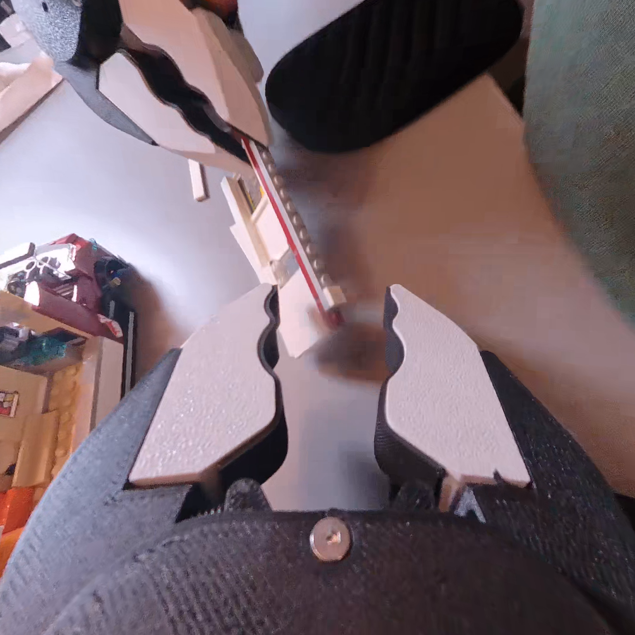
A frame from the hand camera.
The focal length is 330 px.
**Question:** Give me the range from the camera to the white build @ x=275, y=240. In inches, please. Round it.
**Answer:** 7 in

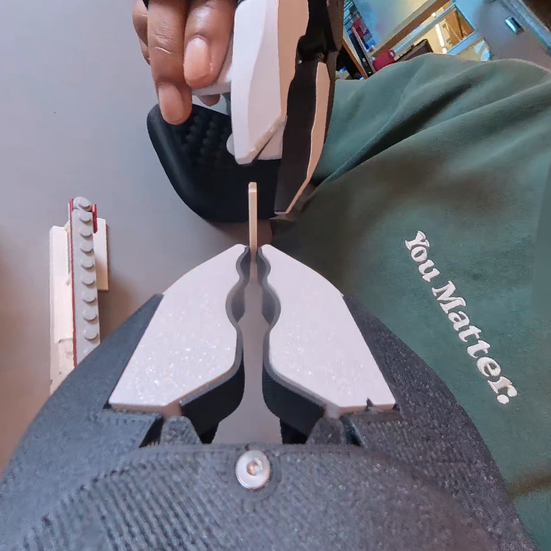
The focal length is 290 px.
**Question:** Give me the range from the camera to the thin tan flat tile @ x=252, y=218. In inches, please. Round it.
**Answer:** 5 in

